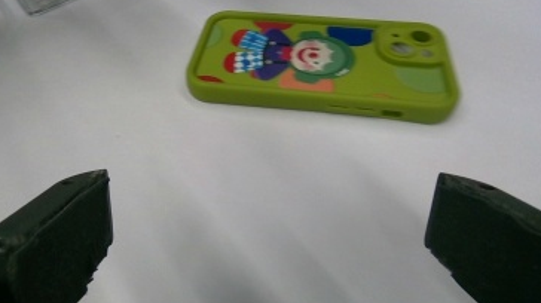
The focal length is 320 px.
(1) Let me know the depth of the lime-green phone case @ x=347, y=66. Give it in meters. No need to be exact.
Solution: about 0.19m
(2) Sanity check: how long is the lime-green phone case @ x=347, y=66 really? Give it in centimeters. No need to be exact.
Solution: about 15cm
